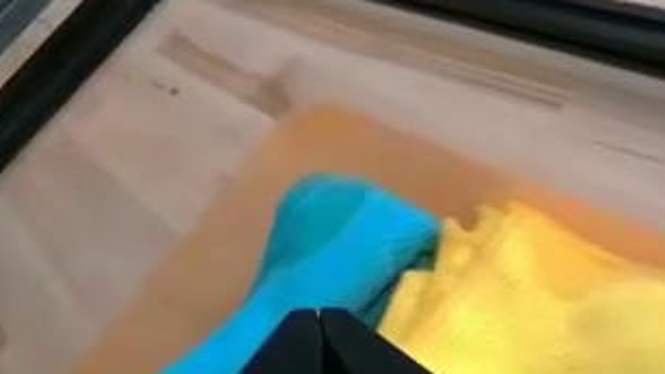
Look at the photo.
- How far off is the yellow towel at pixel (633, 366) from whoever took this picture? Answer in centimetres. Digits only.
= 19.1
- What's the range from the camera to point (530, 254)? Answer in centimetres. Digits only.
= 22.7
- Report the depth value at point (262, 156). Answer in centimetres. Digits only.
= 40.4
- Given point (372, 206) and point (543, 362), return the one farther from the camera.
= point (372, 206)
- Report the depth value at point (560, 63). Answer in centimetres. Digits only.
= 34.4
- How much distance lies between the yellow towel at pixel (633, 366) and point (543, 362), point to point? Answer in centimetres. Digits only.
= 2.5
